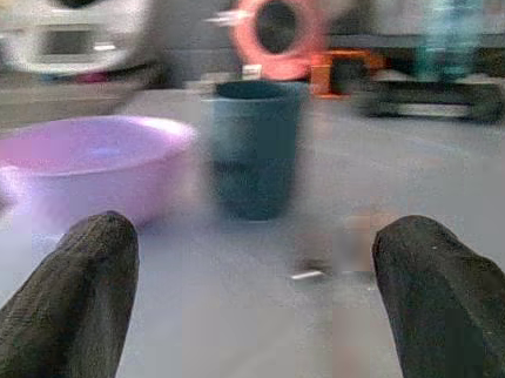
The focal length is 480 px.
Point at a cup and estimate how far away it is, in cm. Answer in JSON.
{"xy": [255, 139], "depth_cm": 30.6}
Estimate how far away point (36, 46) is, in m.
0.878
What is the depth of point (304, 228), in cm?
33.5
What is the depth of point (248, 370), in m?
0.213
